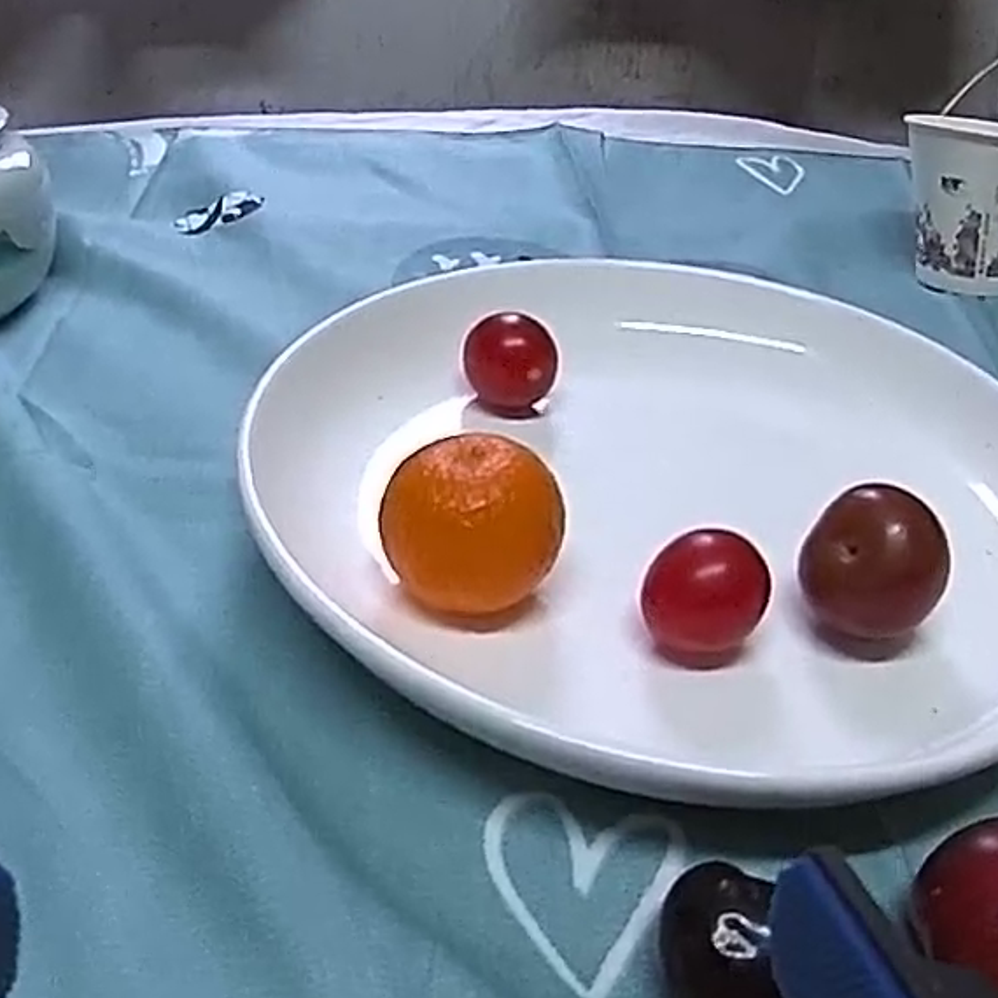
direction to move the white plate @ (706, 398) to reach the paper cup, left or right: right
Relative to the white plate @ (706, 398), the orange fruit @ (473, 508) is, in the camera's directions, 9cm left, 4cm down and 11cm back.
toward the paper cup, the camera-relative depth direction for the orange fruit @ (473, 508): farther
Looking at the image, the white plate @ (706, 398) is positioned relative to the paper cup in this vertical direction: down.
